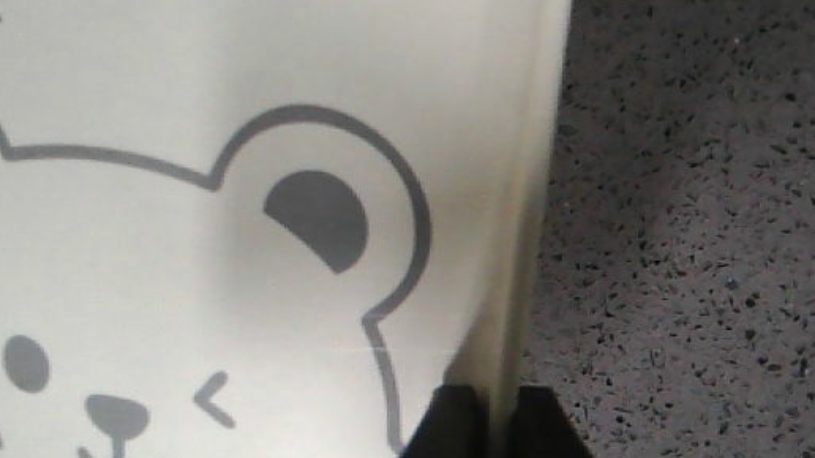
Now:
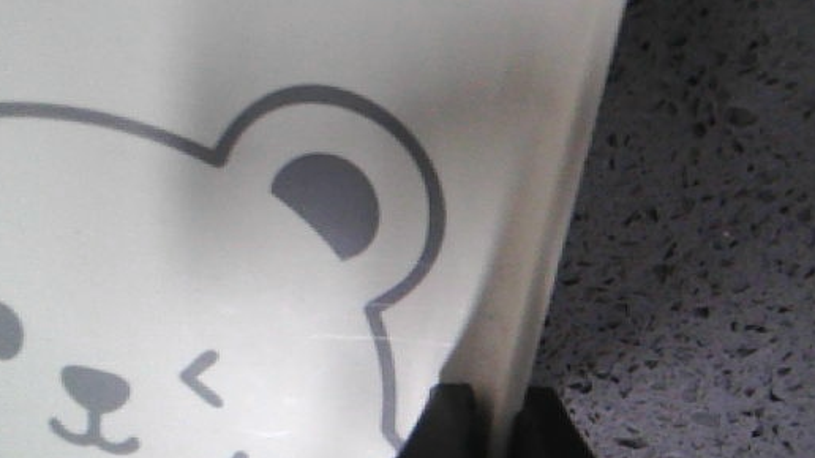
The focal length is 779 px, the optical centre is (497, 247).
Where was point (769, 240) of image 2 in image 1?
[596, 209]
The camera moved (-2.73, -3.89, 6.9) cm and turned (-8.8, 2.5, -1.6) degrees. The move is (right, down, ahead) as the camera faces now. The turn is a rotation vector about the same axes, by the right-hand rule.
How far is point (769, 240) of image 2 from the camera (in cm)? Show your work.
In image 1: (596, 209)
Lens distortion: small
With the camera's turn undone = (596, 209) rotated by (8.8, -2.5, 1.6) degrees = (566, 90)
Shift in x = 566 - 769 = -203 px
Pixels from centre = 566 - 497 = 69 px
Depth = (focal length × move right - pixels from centre × move ahead) / shift = (779 × (-2.73) - 69 × 6.9) / (-203) = (-2126.67 - 476.1) / (-203) = -2602.77 / (-203) = 12.8 cm
